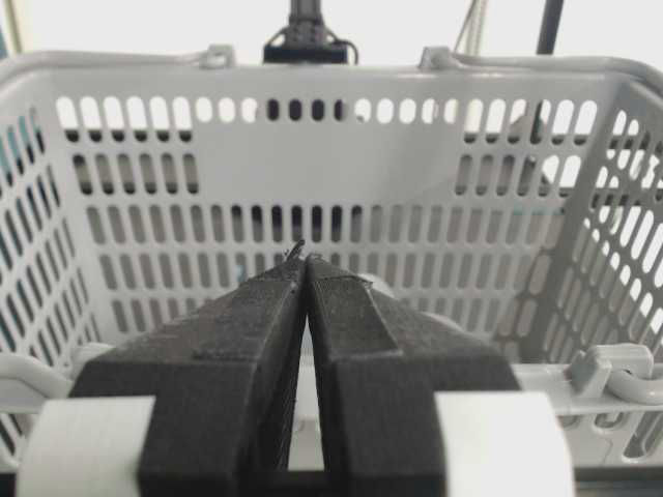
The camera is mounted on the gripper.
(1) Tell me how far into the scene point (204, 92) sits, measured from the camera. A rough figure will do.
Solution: Roughly 0.46 metres.
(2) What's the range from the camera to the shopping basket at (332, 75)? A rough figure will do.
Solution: Approximately 0.44 metres.
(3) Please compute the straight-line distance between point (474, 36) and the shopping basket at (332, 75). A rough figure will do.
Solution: It comes to 0.64 metres.
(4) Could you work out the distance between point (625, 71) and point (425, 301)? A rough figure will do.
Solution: 0.24 metres or so.
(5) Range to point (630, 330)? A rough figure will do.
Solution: About 0.44 metres from the camera.
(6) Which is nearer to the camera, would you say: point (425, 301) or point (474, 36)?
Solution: Point (425, 301), it seems.
